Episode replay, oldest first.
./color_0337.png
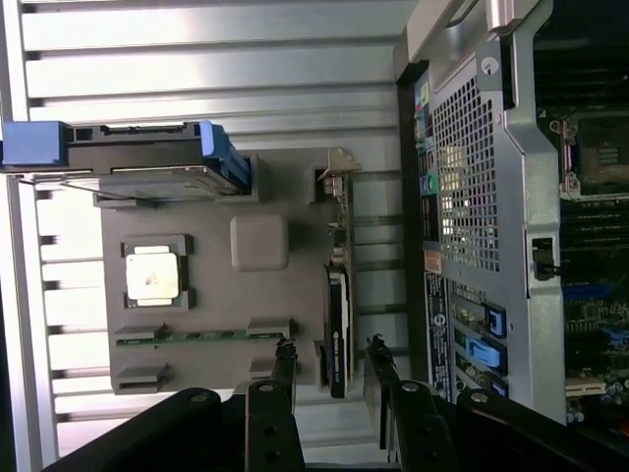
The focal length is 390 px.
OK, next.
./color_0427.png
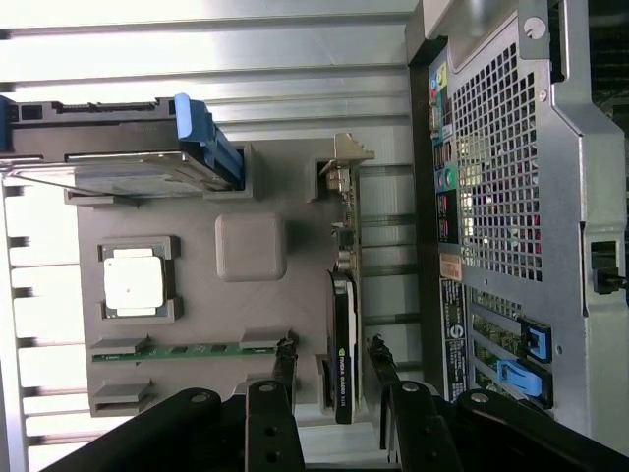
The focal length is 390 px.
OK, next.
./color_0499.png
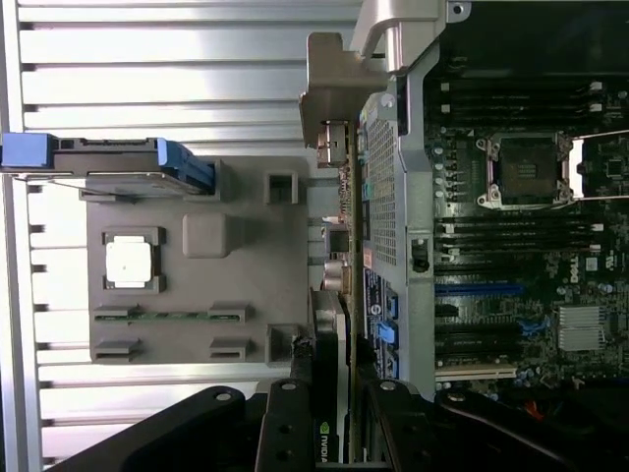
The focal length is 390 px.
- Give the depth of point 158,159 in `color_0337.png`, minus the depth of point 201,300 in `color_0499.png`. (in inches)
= -8
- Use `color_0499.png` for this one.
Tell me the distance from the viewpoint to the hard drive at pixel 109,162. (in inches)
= 9
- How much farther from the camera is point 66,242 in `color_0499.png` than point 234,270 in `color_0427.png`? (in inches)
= 9
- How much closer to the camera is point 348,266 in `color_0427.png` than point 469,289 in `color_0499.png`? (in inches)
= 6
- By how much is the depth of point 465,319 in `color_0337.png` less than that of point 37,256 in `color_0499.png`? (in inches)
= 3
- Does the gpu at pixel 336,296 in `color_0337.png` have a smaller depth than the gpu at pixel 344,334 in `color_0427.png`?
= no
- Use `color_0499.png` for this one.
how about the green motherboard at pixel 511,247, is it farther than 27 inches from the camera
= no
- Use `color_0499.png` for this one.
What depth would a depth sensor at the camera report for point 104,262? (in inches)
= 15
